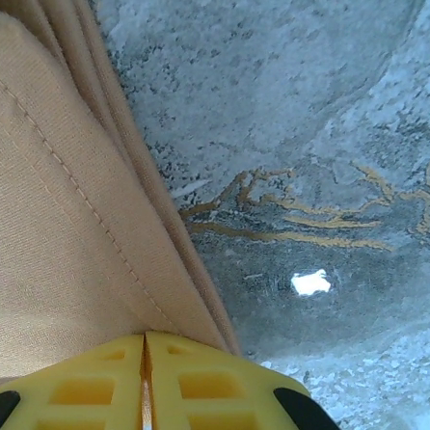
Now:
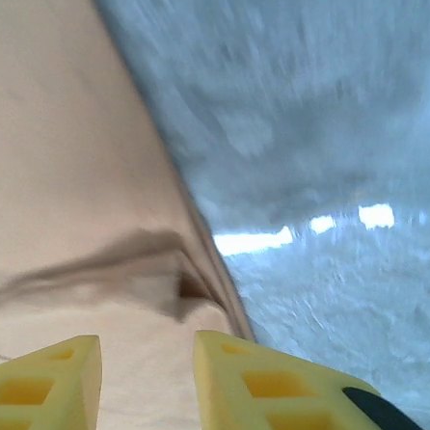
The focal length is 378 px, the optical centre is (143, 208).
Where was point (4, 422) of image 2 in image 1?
on the gripper
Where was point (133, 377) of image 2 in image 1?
out of view
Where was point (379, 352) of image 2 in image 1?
out of view
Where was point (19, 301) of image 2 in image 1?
out of view
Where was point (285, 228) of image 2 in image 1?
out of view
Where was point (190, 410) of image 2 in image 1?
out of view
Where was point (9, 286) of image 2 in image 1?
out of view
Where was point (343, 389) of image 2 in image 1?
on the gripper
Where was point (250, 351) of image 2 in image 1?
on the gripper
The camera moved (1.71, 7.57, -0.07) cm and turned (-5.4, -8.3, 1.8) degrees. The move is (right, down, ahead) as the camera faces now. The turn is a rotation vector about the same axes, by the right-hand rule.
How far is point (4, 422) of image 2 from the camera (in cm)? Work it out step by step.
Same point in image 1: it moves with the camera, so can't triangulate
Estimated depth ≈ 5.9 cm
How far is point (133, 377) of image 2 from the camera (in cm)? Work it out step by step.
Same point in image 1: out of view, so can't triangulate
Estimated depth ≈ 15.5 cm
